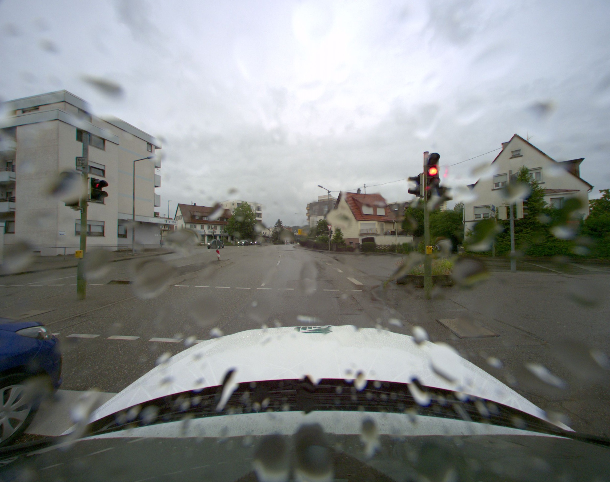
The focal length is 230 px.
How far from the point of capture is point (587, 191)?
18.2 metres

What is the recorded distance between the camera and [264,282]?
8.42m

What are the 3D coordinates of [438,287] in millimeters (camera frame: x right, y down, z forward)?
(3672, 1343, 6511)

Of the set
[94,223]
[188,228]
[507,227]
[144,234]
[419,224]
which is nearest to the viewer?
[507,227]

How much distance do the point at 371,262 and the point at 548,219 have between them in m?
14.4

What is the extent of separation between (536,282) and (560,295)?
2006 millimetres

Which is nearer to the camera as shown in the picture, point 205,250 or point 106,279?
point 106,279

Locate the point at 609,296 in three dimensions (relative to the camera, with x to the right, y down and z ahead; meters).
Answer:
(6.58, 1.24, 5.00)

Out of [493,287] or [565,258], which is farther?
[565,258]

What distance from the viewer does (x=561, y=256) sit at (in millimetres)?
17022

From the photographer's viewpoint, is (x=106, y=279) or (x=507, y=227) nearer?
(x=106, y=279)

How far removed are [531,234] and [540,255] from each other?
1640 mm

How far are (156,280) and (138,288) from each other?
76 centimetres

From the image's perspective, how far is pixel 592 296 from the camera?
16.4 feet

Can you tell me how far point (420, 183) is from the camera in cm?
574

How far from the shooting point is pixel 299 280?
8.59 m

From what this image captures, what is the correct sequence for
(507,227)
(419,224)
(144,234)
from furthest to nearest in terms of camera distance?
(419,224) > (144,234) > (507,227)

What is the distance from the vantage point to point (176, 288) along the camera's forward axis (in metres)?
7.20

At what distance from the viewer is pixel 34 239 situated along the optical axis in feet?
67.2

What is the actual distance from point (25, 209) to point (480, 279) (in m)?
34.4

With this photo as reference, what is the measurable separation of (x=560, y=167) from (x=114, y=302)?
30.0 metres

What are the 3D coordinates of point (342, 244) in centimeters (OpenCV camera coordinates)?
(465, 61, 3198)

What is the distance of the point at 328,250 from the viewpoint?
30778 millimetres
